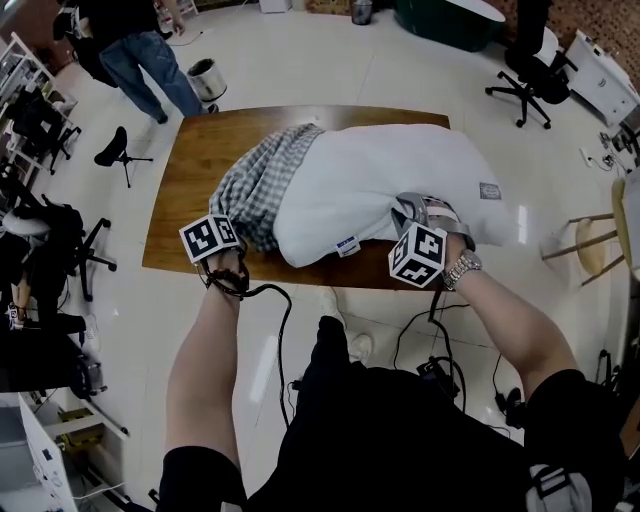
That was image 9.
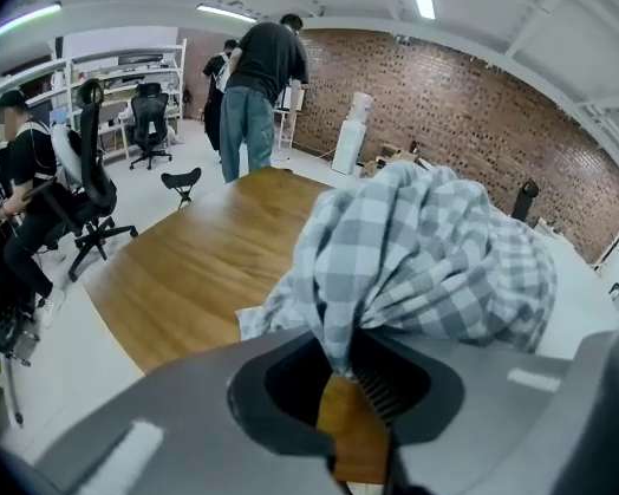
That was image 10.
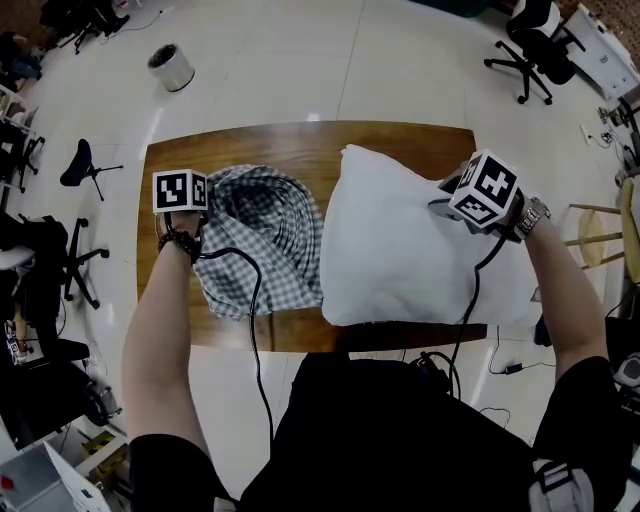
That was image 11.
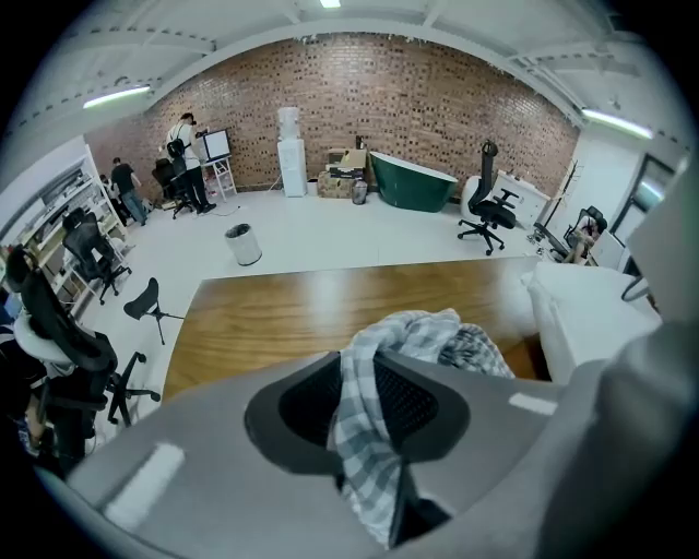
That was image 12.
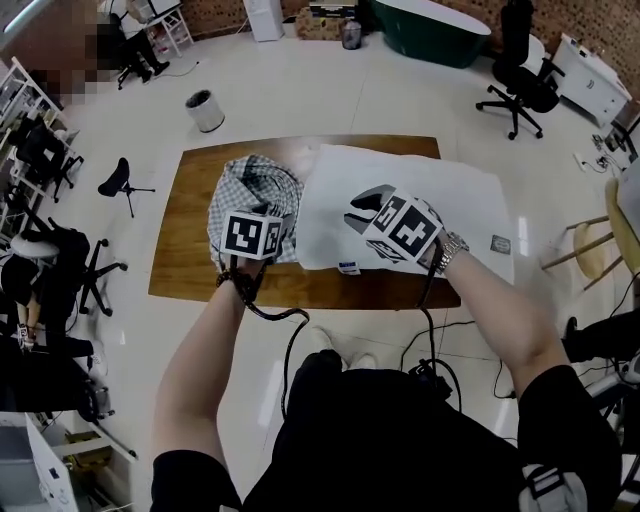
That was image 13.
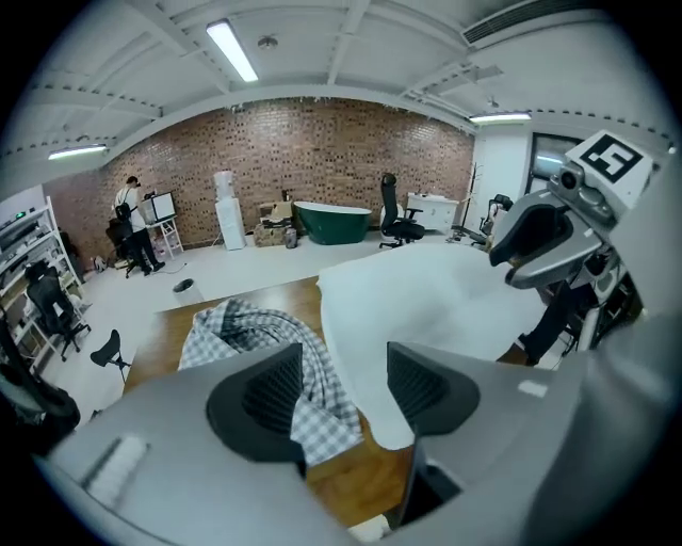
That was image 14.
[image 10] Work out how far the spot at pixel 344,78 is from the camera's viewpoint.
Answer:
Approximately 2.20 m
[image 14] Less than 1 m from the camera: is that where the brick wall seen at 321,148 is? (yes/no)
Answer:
No
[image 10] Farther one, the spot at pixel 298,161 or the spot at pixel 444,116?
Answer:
The spot at pixel 298,161
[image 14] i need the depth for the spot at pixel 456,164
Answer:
Approximately 3.06 m
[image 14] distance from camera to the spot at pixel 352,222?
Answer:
Approximately 2.50 m
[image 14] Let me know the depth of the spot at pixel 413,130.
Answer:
Approximately 2.52 m
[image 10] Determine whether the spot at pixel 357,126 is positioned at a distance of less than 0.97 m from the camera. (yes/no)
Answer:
No
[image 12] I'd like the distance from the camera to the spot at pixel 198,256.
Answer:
Approximately 1.42 m
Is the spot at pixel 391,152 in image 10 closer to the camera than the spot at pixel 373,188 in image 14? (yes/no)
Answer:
Yes
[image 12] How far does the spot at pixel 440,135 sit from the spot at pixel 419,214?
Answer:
Approximately 1.33 m
